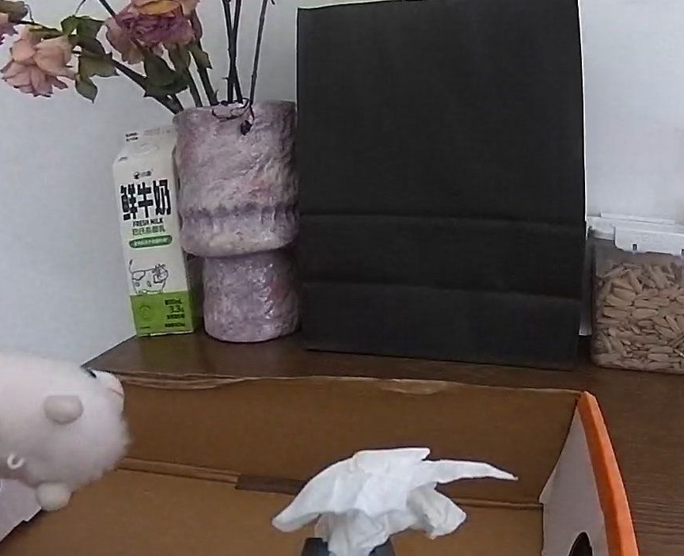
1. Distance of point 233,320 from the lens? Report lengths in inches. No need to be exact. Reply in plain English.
It's about 24 inches away.
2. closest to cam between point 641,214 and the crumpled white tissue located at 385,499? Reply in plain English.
The crumpled white tissue located at 385,499 is nearer.
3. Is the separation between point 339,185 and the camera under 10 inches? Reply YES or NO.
NO
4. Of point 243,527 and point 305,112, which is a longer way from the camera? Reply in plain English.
That would be point 305,112.
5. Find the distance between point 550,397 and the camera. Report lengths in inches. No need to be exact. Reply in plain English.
Roughly 11 inches from the viewpoint.
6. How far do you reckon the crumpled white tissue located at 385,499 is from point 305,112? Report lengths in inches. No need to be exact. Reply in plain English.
The distance is about 18 inches.
